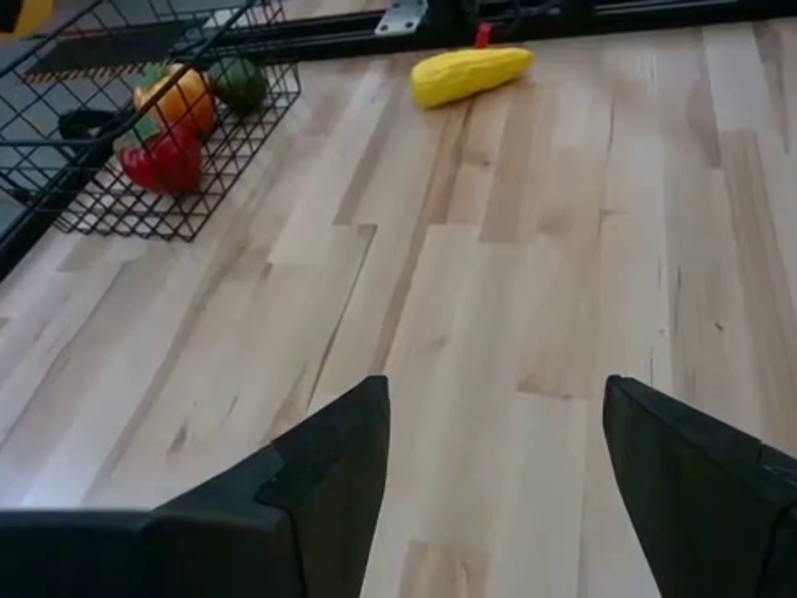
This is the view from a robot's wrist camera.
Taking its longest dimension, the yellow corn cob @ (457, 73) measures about 12.0 centimetres.
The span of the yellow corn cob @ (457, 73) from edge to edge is 4.0 centimetres.
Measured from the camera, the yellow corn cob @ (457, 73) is 51.0 centimetres away.
